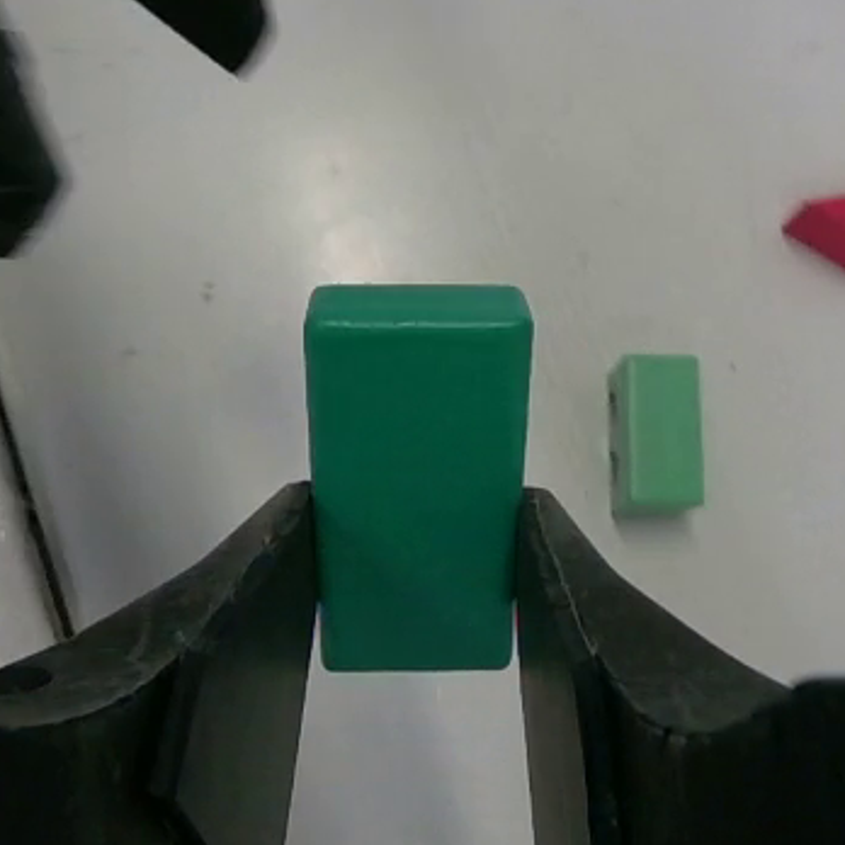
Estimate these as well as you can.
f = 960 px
<question>Knock the long green block located at (x=418, y=370) into the notched green block located at (x=656, y=392): which way does the notched green block located at (x=656, y=392) go on camera, right or left?</question>
<answer>right</answer>
<question>Is the long green block located at (x=418, y=370)'s pixel column index in the image higher than the notched green block located at (x=656, y=392)'s?</question>
<answer>no</answer>
<question>If the notched green block located at (x=656, y=392) were put where the long green block located at (x=418, y=370) is and the long green block located at (x=418, y=370) where the notched green block located at (x=656, y=392) is, would the long green block located at (x=418, y=370) be moving toward the camera?</question>
<answer>no</answer>
<question>If the arm drove the camera straight at either of the long green block located at (x=418, y=370) or the notched green block located at (x=656, y=392) at the same speed, which would leave more time to stop before impact?</question>
<answer>the notched green block</answer>
